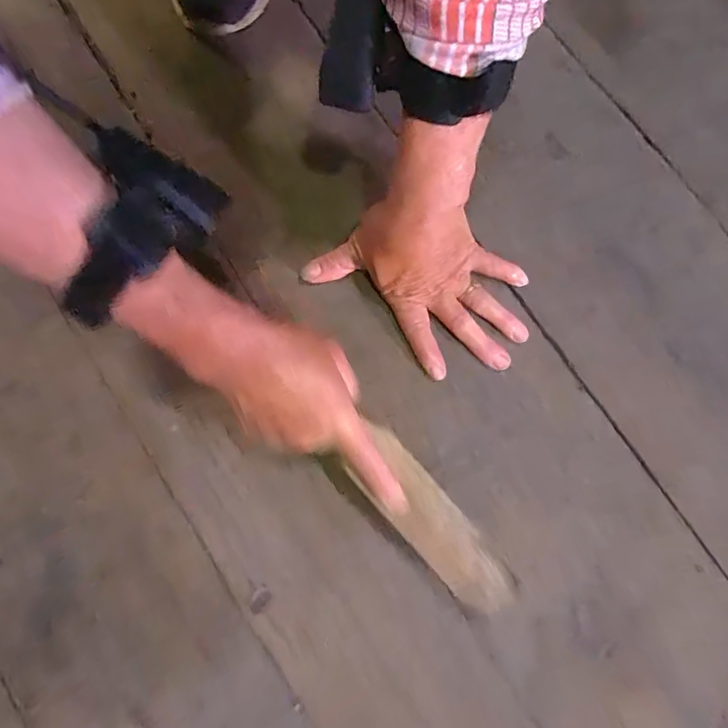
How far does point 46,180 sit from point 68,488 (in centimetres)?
23.0

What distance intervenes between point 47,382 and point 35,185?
7.68 inches

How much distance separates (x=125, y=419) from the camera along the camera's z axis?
35.5 cm

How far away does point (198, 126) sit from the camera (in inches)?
17.35

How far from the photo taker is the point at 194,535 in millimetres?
341

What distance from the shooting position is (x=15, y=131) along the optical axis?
0.210 metres

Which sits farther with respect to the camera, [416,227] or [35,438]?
[35,438]

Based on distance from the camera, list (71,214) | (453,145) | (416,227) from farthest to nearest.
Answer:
(416,227)
(453,145)
(71,214)

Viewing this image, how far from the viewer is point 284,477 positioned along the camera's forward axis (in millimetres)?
348

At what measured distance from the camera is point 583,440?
35.7 cm

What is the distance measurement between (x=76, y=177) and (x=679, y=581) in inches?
17.76

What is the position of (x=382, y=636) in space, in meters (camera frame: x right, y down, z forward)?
(0.013, 0.193, 0.336)

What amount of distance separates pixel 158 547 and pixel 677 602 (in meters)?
0.370

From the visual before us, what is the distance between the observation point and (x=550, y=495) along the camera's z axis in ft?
1.140

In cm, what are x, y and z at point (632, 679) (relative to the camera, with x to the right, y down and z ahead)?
(18.3, 21.4, 32.4)

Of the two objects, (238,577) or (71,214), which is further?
(238,577)

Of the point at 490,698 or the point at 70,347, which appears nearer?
the point at 490,698

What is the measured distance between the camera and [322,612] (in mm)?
338

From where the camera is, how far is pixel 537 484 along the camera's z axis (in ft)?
1.144

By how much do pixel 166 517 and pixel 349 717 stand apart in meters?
0.187

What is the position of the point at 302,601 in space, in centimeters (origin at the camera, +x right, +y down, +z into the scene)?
(-4.3, 16.8, 33.7)

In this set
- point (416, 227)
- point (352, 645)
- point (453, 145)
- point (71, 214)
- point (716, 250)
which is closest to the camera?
point (71, 214)
